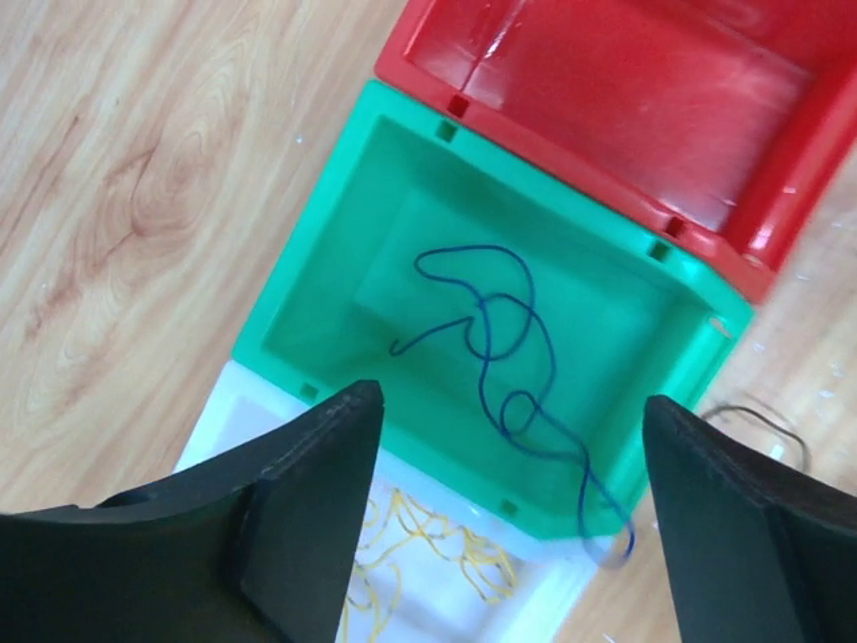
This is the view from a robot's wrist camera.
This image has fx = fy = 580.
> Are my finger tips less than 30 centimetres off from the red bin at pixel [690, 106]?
yes
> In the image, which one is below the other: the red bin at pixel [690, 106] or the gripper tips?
the gripper tips
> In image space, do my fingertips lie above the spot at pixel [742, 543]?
yes
